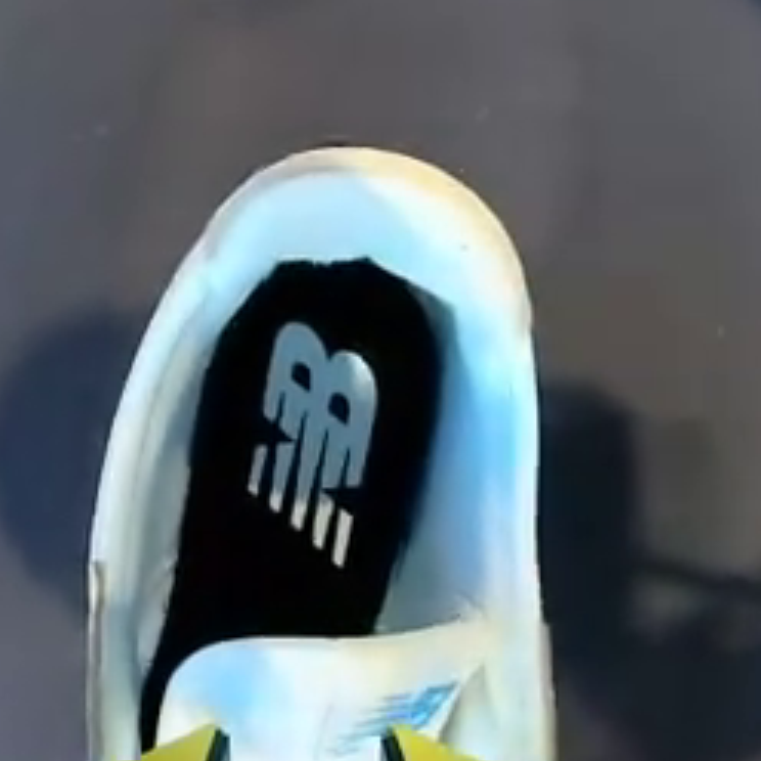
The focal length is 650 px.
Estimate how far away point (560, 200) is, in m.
0.201
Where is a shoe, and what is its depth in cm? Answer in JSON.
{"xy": [317, 498], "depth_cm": 16.6}
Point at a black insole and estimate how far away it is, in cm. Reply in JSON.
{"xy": [323, 375], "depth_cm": 16.1}
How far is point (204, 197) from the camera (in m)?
0.198
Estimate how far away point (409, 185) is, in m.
0.088
